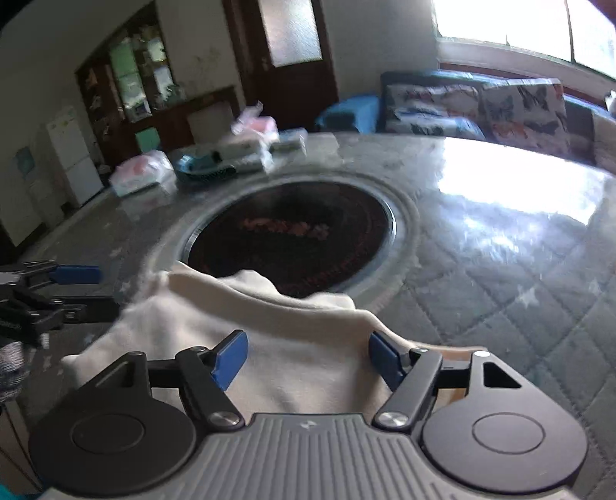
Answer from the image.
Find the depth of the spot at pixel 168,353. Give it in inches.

6.7 in

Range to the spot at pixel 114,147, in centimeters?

327.7 cm

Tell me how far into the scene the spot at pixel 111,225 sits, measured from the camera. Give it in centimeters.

43.1 cm

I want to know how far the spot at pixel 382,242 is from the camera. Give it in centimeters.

26.5 cm

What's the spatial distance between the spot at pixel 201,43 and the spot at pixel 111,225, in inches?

100.9 in

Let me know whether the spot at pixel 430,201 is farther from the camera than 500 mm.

no

